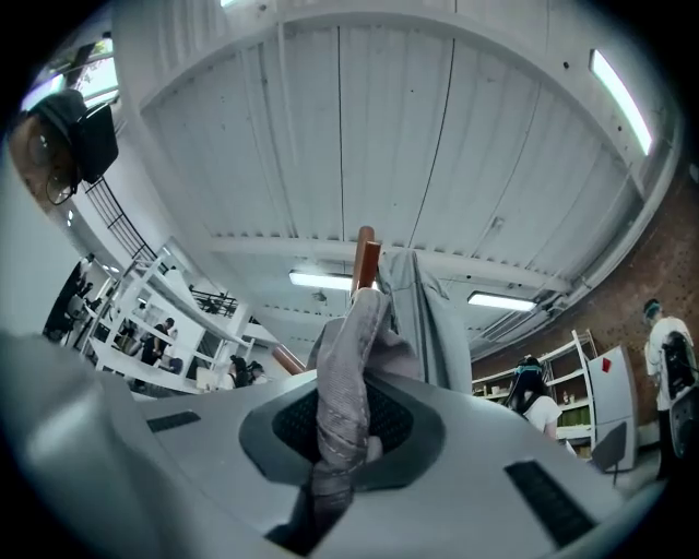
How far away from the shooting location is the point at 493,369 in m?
2.963

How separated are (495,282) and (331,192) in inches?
91.28

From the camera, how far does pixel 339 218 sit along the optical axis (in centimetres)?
152.9

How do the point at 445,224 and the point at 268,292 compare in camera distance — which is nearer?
the point at 445,224

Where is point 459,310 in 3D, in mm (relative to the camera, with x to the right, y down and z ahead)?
(1816, 516, 2447)

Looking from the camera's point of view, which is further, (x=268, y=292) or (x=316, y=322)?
(x=316, y=322)

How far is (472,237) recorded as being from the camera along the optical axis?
142.7 centimetres

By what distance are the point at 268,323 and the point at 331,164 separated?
12.643ft

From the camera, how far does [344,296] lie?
8.348ft

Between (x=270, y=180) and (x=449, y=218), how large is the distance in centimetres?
166.5

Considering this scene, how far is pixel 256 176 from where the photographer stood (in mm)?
1241

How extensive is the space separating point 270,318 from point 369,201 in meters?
3.383

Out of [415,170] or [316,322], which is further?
[316,322]

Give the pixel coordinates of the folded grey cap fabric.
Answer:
(345, 377)

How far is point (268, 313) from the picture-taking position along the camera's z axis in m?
3.369

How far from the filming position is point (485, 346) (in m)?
3.259

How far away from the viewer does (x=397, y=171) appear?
1.119 m

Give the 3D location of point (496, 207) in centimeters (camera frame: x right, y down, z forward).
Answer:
(131.9, -65.0, 113.5)
